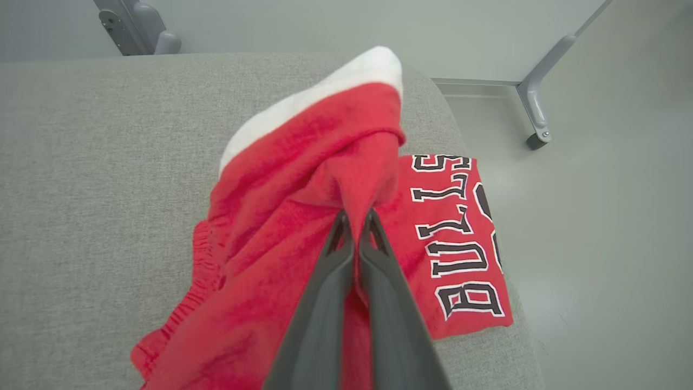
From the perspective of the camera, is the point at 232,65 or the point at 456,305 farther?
the point at 232,65

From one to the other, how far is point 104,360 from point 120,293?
42 mm

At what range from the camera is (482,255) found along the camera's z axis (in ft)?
0.698

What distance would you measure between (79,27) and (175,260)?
55.1cm

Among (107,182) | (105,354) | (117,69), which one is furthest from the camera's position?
(117,69)

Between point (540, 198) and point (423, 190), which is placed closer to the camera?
point (423, 190)

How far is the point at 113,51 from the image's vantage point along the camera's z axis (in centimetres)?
49.0

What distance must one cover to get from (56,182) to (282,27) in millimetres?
455

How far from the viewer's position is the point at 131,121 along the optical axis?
0.229 metres

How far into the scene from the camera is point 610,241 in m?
0.603

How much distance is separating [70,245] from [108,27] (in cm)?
48.7

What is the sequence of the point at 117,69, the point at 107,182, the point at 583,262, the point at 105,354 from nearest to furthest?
the point at 105,354 → the point at 107,182 → the point at 117,69 → the point at 583,262

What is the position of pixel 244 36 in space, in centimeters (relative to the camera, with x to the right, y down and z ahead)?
(-19.7, -31.4, 51.4)

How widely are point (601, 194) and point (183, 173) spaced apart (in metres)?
0.897

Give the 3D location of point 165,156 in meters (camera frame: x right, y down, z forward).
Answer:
(-0.151, -0.034, 0.221)

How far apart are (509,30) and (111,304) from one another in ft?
2.508

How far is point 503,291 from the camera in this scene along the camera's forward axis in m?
0.205

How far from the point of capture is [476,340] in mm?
198

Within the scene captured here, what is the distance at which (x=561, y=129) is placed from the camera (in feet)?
2.411

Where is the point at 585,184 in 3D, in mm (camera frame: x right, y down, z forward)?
(611, -30, 664)

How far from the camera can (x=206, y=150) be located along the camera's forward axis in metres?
0.230

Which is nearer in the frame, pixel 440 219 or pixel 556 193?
pixel 440 219

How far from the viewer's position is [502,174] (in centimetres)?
64.3
